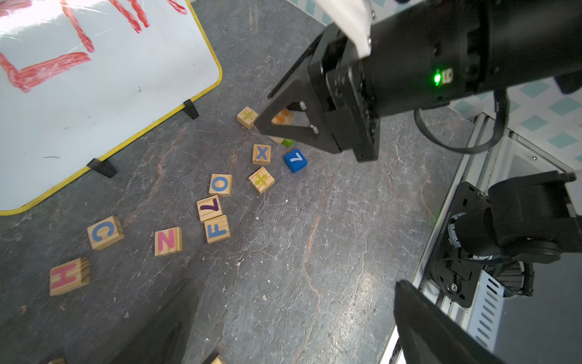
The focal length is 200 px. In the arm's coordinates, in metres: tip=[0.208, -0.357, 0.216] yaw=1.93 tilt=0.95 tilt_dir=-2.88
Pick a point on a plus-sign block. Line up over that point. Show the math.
Plus-sign block: pixel (261, 180)
Spot straight below the gripper: (273, 288)
Offset right in the image ~ -0.025 m
Offset up in the image ~ 0.145 m
Image right, in the arm's axes = (cos(yaw), sin(yaw)) = (cos(1.93), sin(1.93)) = (-0.352, 0.936)
Image up, in the arm's axes = (-sin(yaw), cos(yaw)) = (-0.936, -0.352)
Move = offset right * image right + offset up * image up = -0.025 * (-0.352, 0.936) + 0.145 * (-0.936, -0.352) = (-0.127, -0.074) m
Goal = tip + move = (0.208, -0.357) + (-0.127, -0.074) = (0.081, -0.431) m
Length of the move = sqrt((-0.127)**2 + (-0.074)**2) = 0.147 m
Already lined up (within 0.02 m)? 0.147 >= 0.02, so no
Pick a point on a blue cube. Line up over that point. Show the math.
Blue cube: pixel (296, 161)
Spot straight below the gripper: (273, 288)
Offset right in the image ~ 0.031 m
Offset up in the image ~ 0.181 m
Image right, in the arm's axes = (cos(yaw), sin(yaw)) = (cos(1.93), sin(1.93)) = (-0.352, 0.936)
Image up, in the arm's axes = (-sin(yaw), cos(yaw)) = (-0.936, -0.352)
Move = offset right * image right + offset up * image up = 0.031 * (-0.352, 0.936) + 0.181 * (-0.936, -0.352) = (-0.180, -0.035) m
Goal = tip + move = (0.208, -0.357) + (-0.180, -0.035) = (0.028, -0.392) m
Length of the move = sqrt((-0.180)**2 + (-0.035)**2) = 0.183 m
Already lined up (within 0.02 m)? 0.183 >= 0.02, so no
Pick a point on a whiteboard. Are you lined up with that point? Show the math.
Whiteboard: pixel (104, 65)
Spot straight below the gripper: (273, 288)
Offset right in the image ~ -0.241 m
Offset up in the image ~ 0.250 m
Image right, in the arm's axes = (cos(yaw), sin(yaw)) = (cos(1.93), sin(1.93)) = (-0.352, 0.936)
Image up, in the arm's axes = (-sin(yaw), cos(yaw)) = (-0.936, -0.352)
Move = offset right * image right + offset up * image up = -0.241 * (-0.352, 0.936) + 0.250 * (-0.936, -0.352) = (-0.149, -0.314) m
Goal = tip + move = (0.208, -0.357) + (-0.149, -0.314) = (0.059, -0.671) m
Length of the move = sqrt((-0.149)**2 + (-0.314)**2) = 0.348 m
Lined up (within 0.02 m)? 0.348 >= 0.02, so no
